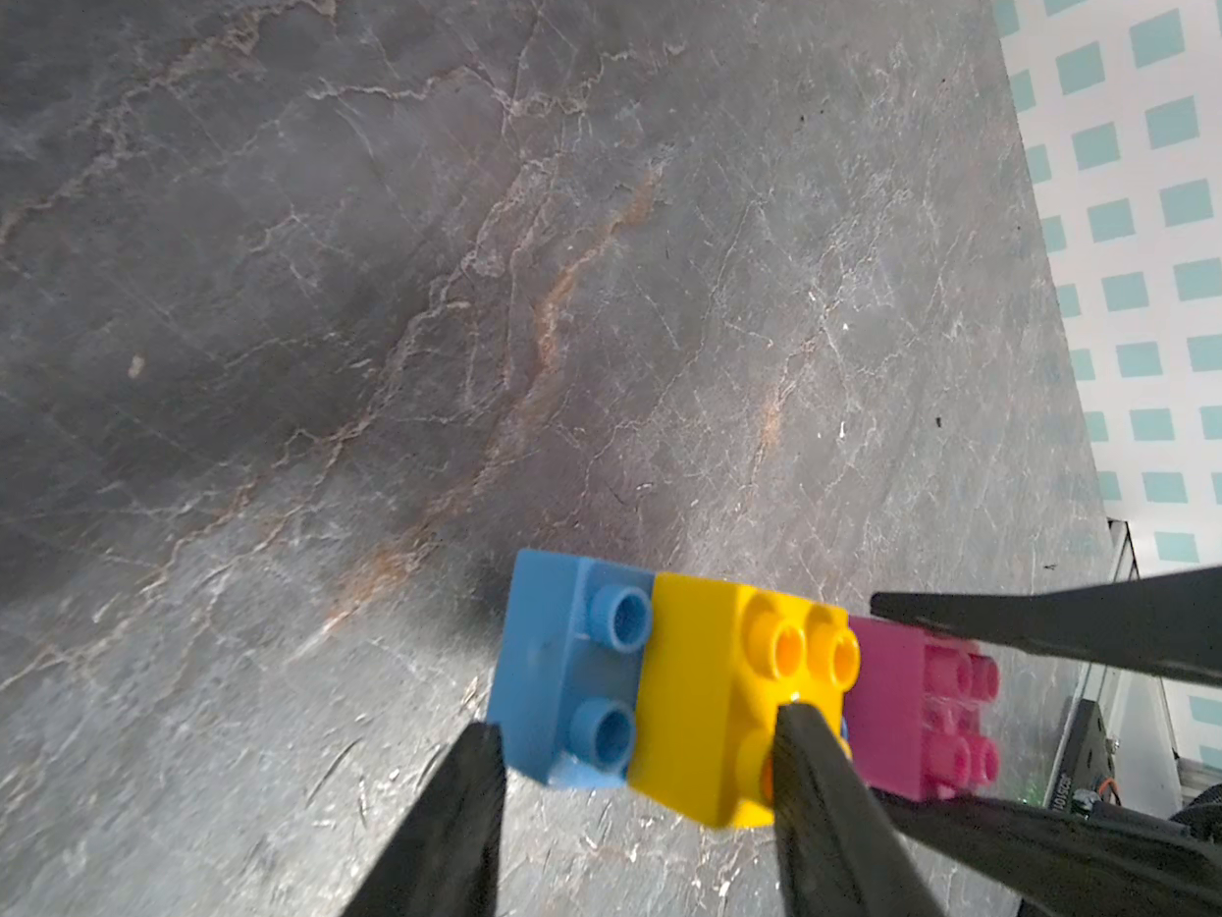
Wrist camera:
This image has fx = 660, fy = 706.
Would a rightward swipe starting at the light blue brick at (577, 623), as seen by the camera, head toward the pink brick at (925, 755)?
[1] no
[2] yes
2
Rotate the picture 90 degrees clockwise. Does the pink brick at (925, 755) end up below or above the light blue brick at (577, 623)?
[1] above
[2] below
2
